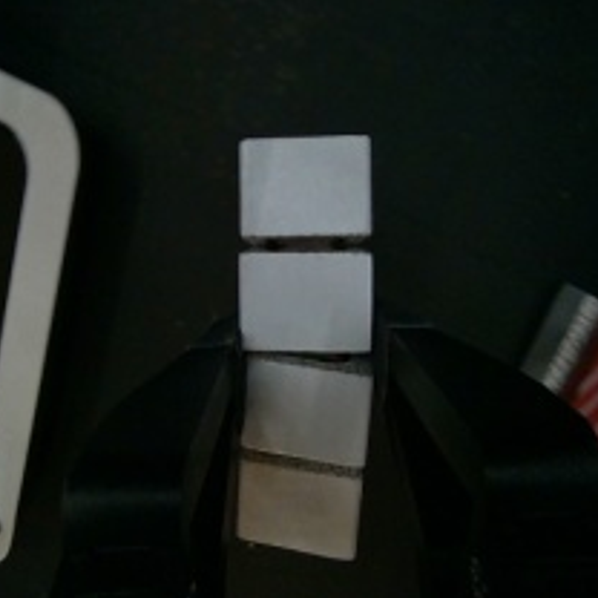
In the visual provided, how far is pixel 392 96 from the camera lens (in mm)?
204

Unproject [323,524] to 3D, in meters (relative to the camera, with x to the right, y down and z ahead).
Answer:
(0.007, 0.047, 0.127)

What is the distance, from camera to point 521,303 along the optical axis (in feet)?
0.69

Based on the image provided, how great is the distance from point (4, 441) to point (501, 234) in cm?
23.7

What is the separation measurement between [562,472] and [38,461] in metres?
0.25

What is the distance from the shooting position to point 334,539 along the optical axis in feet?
0.42

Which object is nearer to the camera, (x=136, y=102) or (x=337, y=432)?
(x=337, y=432)

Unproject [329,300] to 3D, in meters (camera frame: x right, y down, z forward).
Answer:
(0.008, 0.000, 0.124)

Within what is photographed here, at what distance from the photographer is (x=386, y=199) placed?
21.0 centimetres

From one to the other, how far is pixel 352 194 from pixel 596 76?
0.481 ft

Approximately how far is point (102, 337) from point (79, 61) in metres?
0.10

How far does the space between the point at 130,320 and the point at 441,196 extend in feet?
0.52

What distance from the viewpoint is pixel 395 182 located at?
8.22 inches

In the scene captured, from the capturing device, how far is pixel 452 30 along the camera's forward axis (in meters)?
0.20

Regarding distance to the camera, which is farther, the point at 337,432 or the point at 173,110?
the point at 173,110

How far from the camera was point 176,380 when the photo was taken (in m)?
0.10

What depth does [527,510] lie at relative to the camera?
2.90 inches

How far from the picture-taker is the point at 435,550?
0.10 m

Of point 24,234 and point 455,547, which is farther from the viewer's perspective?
point 24,234

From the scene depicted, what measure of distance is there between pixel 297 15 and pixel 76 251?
0.455 feet

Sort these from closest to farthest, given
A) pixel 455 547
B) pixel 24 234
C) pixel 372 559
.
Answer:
1. pixel 455 547
2. pixel 24 234
3. pixel 372 559

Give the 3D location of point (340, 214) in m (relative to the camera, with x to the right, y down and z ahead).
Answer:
(0.011, -0.017, 0.123)

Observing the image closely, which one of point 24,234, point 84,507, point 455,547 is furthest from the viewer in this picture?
point 24,234
